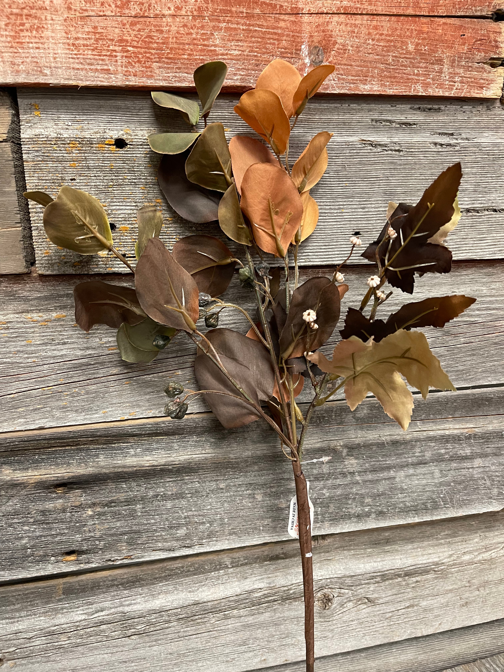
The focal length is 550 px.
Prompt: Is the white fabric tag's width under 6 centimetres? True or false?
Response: True.

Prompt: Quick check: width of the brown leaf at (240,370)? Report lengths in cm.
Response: ~8.1 centimetres.

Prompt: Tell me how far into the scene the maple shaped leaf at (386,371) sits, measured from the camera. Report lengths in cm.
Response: ~50.2 centimetres.

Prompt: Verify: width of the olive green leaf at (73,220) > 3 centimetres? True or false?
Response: True.

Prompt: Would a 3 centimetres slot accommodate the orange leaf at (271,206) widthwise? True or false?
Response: False.

